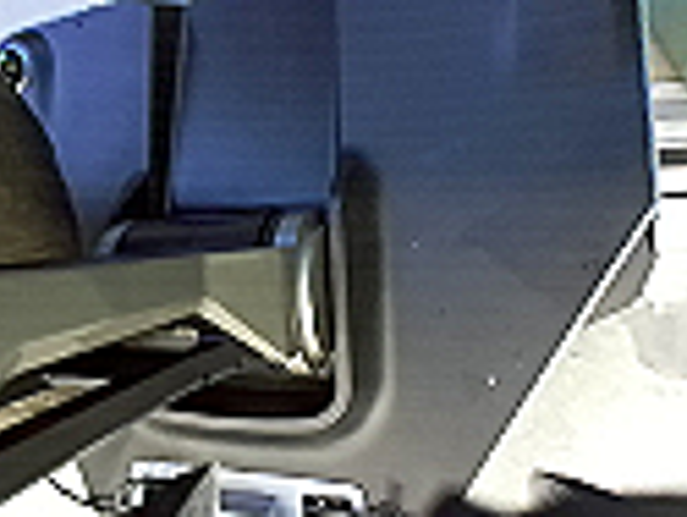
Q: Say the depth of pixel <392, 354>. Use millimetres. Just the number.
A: 389
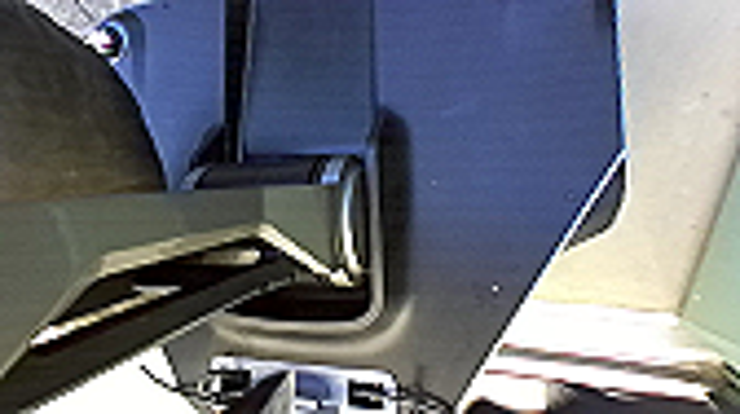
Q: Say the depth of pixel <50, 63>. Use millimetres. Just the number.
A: 258
